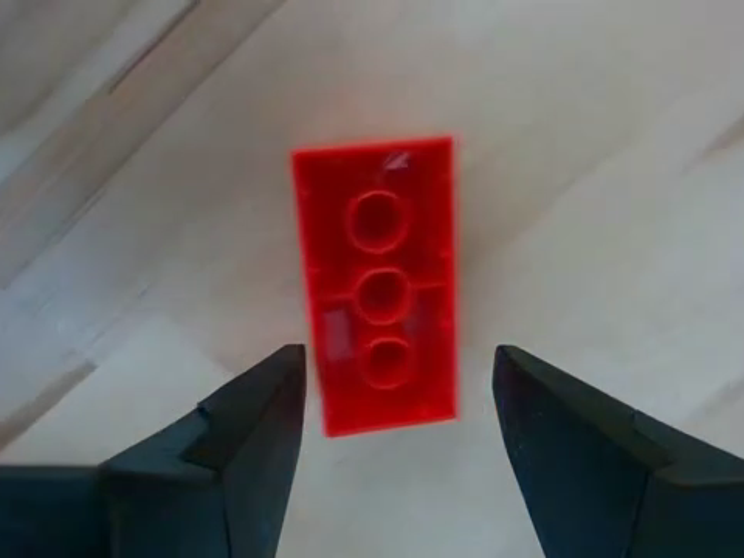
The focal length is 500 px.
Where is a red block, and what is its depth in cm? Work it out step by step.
Location: (374, 188)
Endpoints: (372, 145), (397, 424)
Size in the image = √((397 − 372)² + (424 − 145)²) = 280 px
Real size ≈ 6.7 cm
Depth = focal length × real size ÷ size in the image = 500 × 6.7 ÷ 280 = 12.0 cm
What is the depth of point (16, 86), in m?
0.11
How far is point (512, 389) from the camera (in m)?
0.10
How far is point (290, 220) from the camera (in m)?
0.13
